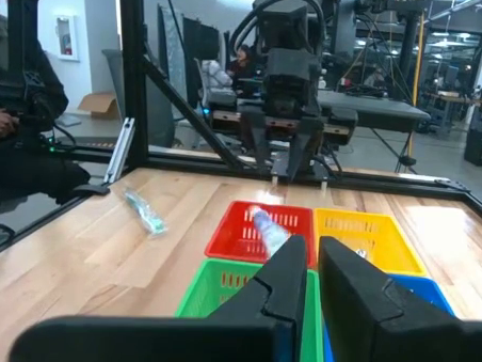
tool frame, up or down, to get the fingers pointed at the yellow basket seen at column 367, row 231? Move the gripper down.
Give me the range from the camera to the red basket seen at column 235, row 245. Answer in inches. Approximately 18.5 in.
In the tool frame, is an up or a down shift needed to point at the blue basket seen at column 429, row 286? You'd move down.
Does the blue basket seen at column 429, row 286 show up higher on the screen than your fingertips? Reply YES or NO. NO.
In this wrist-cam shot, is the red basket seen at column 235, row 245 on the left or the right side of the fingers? Left.
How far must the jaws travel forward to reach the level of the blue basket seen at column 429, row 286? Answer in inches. Approx. 7.2 in.
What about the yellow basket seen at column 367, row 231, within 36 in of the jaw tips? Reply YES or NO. YES
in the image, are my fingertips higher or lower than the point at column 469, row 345 The fingertips are higher in the image.
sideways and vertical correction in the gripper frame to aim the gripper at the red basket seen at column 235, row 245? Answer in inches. It's 3.2 in left and 7.0 in down in the gripper's frame.
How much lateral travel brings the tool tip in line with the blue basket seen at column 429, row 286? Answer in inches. 5.0 in right, roughly.
